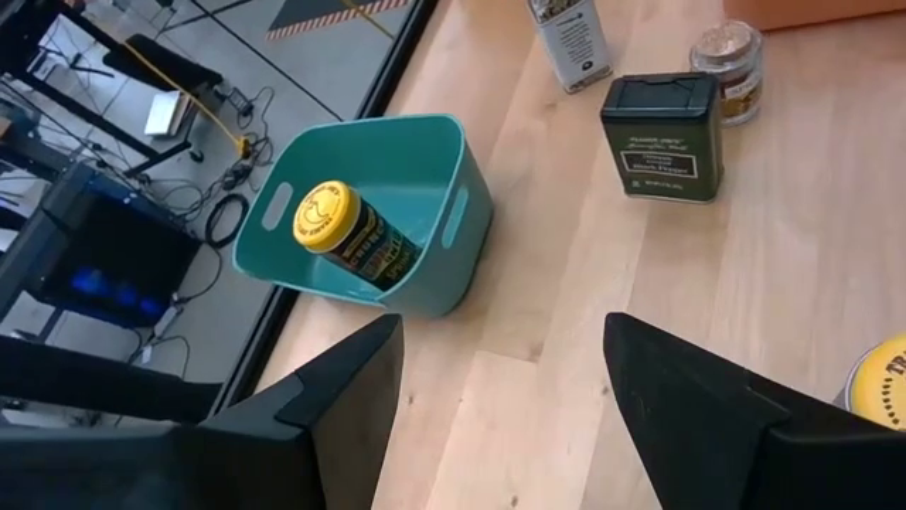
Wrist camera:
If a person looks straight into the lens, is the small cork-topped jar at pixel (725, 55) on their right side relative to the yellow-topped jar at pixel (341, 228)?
no
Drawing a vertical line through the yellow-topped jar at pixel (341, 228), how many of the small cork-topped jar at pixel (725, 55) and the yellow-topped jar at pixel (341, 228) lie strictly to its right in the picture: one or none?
one
